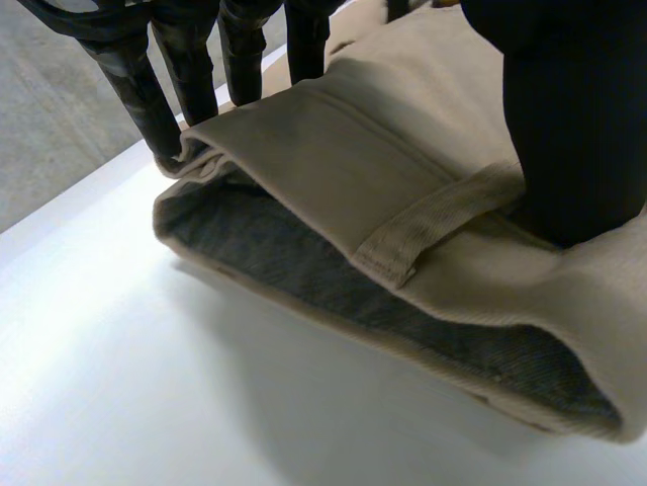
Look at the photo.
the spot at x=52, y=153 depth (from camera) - 49.5 cm
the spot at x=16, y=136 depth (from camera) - 46.9 cm
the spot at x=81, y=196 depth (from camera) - 42.4 cm
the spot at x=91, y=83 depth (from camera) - 50.6 cm
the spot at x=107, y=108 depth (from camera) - 52.4 cm
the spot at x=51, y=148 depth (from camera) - 49.3 cm
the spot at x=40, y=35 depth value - 46.4 cm
